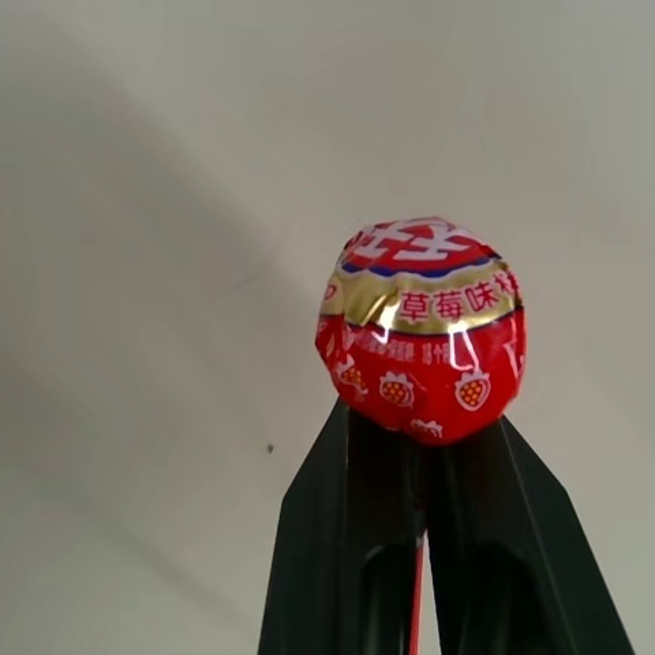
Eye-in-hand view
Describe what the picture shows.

A gripper holds a wrapped lollipop with strawberry pictures and Chinese characters on its wrapper, against a plain pale surface.

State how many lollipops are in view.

Just one.

Tell me how far into the scene the red lollipop near (420, 329) sits, measured from the camera.

Depth: 6.5 cm.

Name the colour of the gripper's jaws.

The gripper's jaws are black.

How broad is the red lollipop near (420, 329)?

roughly 2.9 cm

